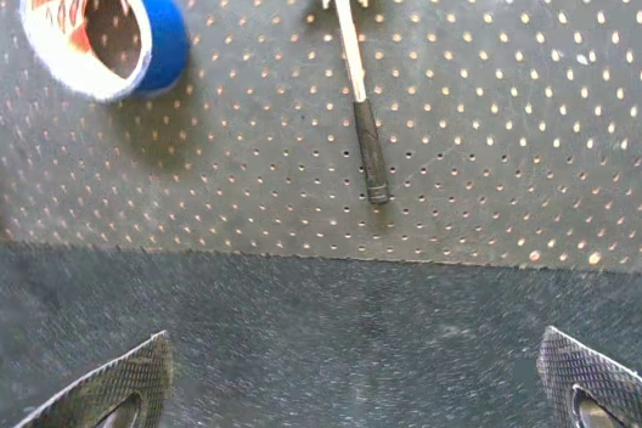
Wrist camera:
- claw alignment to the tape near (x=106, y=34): 20.0 cm left, 5.0 cm up
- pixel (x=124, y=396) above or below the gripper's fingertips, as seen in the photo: below
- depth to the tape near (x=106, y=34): 30.7 cm
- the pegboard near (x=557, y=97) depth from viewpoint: 29.3 cm
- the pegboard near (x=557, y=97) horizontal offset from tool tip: 14.4 cm right
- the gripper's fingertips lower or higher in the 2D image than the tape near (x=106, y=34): lower
